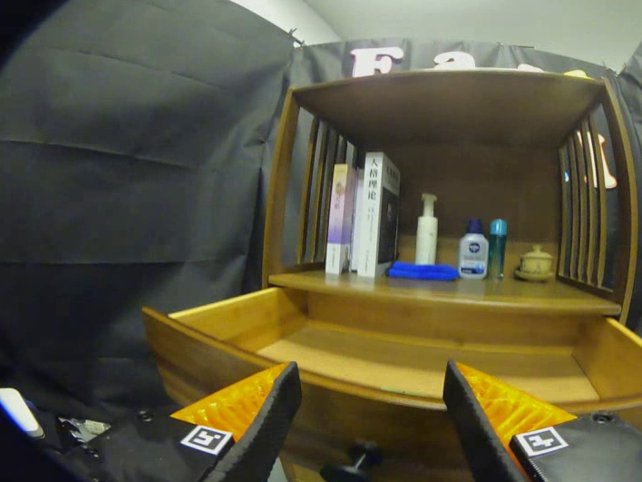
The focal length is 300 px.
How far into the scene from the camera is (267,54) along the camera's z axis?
1275 millimetres

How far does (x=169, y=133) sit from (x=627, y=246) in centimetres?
120.1

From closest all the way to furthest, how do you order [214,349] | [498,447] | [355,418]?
[498,447], [355,418], [214,349]

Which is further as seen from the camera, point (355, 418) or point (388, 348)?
point (388, 348)

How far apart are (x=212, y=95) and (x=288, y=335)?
1.065 m

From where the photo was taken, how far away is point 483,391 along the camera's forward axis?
3.81 inches

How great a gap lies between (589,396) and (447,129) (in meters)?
0.632

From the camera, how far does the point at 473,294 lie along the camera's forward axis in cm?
37.2

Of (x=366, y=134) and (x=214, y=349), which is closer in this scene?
(x=214, y=349)

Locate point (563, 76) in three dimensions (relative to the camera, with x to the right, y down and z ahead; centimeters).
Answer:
(34.4, -30.0, 26.6)

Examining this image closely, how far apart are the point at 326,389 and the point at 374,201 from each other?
43.4 centimetres

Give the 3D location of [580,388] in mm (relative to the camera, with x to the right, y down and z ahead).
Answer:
(306, 213, 212)

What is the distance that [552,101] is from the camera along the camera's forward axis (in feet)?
1.111

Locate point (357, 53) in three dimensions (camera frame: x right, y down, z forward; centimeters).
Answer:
(14.2, -124.3, 138.2)

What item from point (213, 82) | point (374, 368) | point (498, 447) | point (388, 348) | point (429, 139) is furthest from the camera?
point (213, 82)

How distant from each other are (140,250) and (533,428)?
990 mm

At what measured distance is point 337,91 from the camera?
0.471 m

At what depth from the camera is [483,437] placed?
0.219ft

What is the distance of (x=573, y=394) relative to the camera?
0.207m

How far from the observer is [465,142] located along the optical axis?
0.620 meters

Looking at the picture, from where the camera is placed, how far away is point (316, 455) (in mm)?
175

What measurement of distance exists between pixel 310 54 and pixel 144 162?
122.6 centimetres
